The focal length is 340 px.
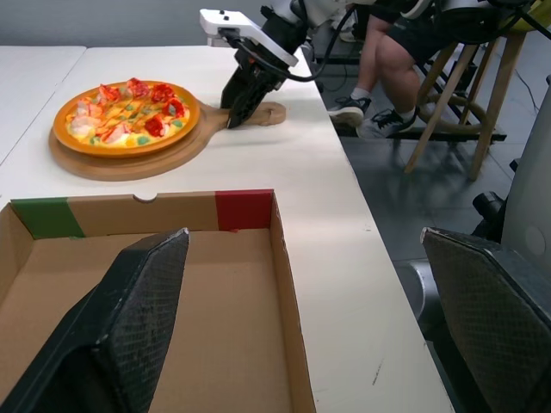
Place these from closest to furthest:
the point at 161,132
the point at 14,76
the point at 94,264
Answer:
the point at 94,264 → the point at 161,132 → the point at 14,76

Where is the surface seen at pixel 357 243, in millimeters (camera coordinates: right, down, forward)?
(74, 33, 314)

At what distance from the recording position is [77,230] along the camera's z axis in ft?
0.95

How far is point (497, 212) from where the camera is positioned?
52.4 cm

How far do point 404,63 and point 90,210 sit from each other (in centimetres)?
131.0

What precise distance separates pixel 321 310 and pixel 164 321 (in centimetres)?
20.0

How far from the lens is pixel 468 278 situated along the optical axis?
7.8 cm

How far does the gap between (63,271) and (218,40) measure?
272 mm

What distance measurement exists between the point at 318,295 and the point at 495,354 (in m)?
0.21

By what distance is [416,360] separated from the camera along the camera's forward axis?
0.24 metres

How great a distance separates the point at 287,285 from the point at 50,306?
17.8 cm

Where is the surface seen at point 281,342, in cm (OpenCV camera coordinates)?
(0.3, 9.3, 23.3)

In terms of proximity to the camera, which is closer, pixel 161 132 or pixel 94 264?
pixel 94 264

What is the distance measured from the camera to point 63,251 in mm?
284

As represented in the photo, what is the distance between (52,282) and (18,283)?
2.5 centimetres

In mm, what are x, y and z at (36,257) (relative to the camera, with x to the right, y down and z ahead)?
(-200, 42, 278)

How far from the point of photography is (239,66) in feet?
1.31

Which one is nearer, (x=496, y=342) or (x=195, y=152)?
(x=496, y=342)

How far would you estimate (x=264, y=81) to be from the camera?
0.40m

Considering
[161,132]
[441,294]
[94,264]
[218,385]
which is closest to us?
[441,294]

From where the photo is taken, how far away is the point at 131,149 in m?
0.35

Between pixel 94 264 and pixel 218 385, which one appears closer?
pixel 218 385

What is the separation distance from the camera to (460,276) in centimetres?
8.2
